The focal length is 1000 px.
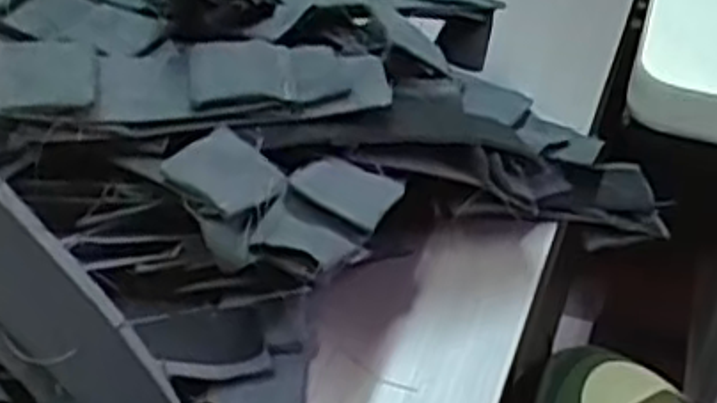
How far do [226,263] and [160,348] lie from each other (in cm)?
5.0

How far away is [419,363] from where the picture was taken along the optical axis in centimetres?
50.6

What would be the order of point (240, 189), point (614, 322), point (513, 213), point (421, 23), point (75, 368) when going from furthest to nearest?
point (614, 322) → point (421, 23) → point (513, 213) → point (240, 189) → point (75, 368)

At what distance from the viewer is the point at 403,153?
1.694 ft

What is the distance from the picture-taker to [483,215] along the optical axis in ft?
1.831

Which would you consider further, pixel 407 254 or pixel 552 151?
pixel 552 151

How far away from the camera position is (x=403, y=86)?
55.2 centimetres

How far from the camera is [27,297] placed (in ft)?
1.352

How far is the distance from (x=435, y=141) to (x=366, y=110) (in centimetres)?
4.3

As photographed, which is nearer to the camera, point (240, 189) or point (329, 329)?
point (240, 189)

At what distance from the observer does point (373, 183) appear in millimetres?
507

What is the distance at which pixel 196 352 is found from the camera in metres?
0.469

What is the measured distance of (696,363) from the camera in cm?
138.4

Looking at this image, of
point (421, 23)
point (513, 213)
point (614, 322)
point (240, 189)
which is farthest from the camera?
point (614, 322)

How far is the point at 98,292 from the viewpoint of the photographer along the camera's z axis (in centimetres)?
43.1

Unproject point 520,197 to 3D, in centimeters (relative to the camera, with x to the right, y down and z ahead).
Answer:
(8.9, -0.2, 55.6)

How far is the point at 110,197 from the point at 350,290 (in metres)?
0.132

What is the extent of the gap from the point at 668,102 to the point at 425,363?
322 millimetres

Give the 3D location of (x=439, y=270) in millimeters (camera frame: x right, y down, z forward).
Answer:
(44, 38, 553)

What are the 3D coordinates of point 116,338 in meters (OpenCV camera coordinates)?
(-0.106, 0.060, 0.433)

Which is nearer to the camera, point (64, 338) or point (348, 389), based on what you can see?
point (64, 338)

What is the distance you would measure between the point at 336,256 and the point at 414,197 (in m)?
0.109

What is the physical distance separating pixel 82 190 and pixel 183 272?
69mm
